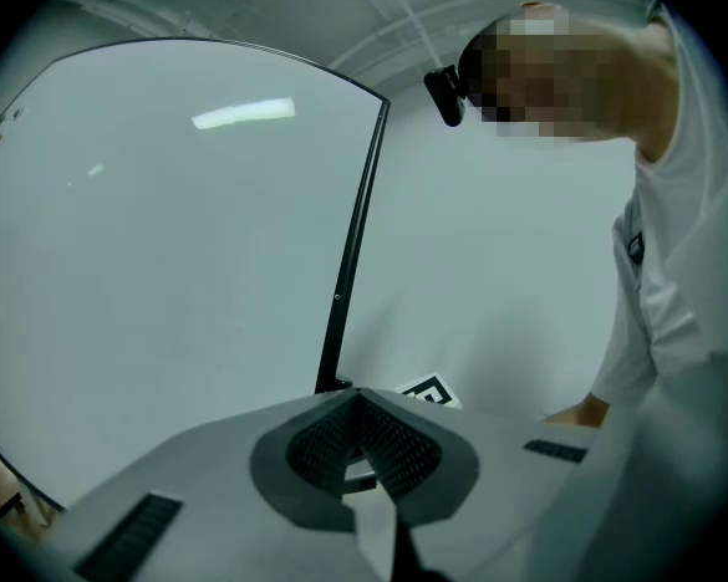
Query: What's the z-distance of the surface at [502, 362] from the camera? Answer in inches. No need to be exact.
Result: The distance between the lens and the surface at [502, 362] is 17in.
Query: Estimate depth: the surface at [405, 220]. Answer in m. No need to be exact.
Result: The distance between the lens and the surface at [405, 220] is 0.76m.
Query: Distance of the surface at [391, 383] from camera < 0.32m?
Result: no
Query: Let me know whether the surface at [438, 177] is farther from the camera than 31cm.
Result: yes
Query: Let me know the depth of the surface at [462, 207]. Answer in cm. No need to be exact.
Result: The surface at [462, 207] appears at a camera distance of 63cm.
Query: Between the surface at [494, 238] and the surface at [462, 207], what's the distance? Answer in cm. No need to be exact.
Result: The segment joining the surface at [494, 238] and the surface at [462, 207] has a length of 18cm.
